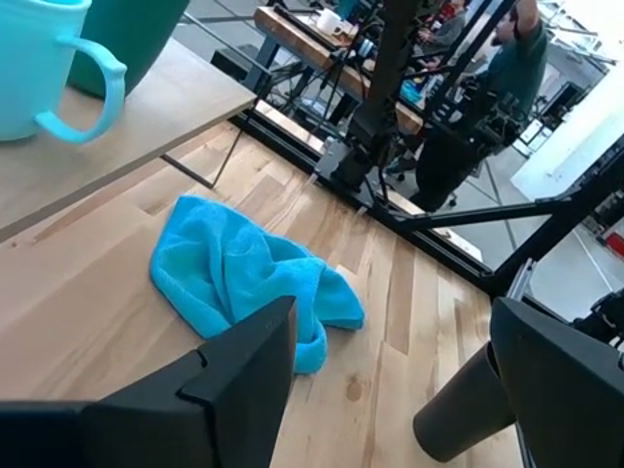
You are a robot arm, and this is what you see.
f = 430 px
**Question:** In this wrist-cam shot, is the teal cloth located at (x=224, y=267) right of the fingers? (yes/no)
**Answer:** no

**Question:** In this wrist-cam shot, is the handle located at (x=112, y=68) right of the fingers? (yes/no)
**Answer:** no

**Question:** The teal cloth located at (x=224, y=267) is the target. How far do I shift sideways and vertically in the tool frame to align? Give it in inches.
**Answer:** left: 6.1 inches, down: 4.8 inches

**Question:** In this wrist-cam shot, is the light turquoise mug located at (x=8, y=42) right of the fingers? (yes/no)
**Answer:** no

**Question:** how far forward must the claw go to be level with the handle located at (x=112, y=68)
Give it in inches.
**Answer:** 5.7 inches

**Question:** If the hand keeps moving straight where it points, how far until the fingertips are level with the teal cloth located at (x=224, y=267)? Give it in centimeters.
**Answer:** 31.9 centimeters

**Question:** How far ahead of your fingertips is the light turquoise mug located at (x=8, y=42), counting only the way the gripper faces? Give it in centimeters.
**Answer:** 12.6 centimeters

